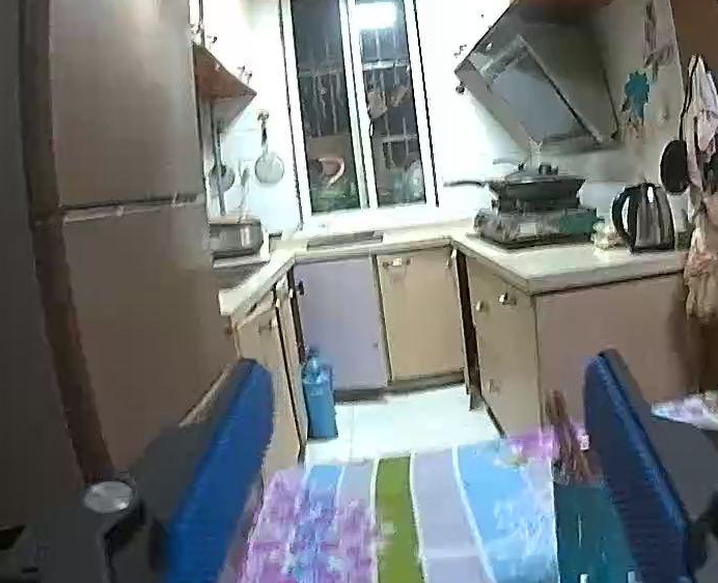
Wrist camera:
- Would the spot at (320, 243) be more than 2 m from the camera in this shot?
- yes
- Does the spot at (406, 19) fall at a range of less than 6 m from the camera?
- yes
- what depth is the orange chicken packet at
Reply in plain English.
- I can't see the orange chicken packet here.
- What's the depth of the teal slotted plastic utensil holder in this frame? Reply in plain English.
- The distance between the lens and the teal slotted plastic utensil holder is 0.4 m.
